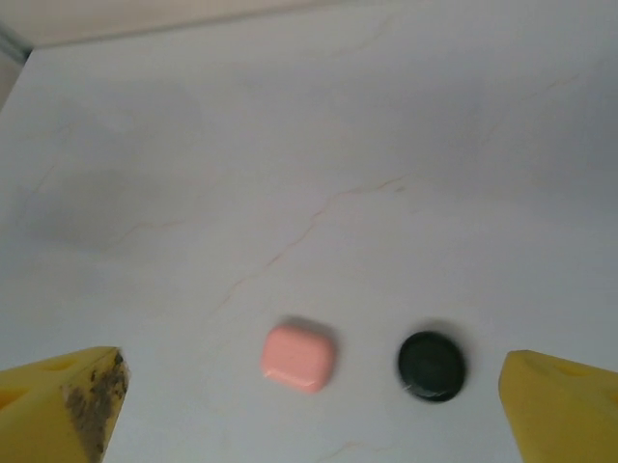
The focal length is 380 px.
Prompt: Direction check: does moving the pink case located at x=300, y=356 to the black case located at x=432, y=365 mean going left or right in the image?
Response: Right.

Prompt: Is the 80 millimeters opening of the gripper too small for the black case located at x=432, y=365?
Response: No.

